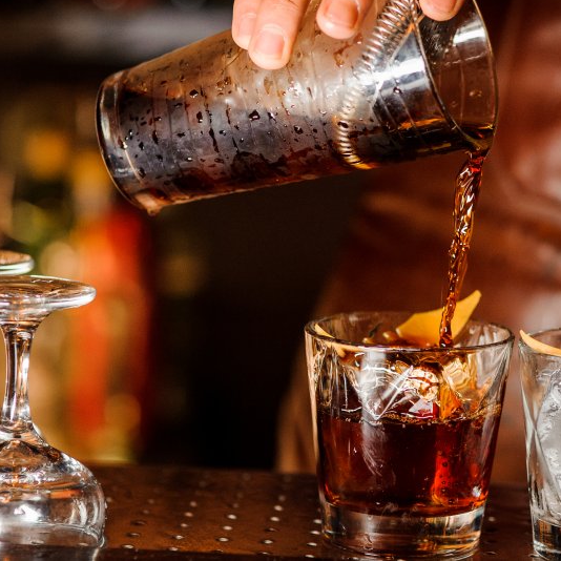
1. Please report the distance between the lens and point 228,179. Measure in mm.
794
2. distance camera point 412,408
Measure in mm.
694
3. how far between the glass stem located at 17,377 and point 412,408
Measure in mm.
157
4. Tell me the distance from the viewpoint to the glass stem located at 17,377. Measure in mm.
709
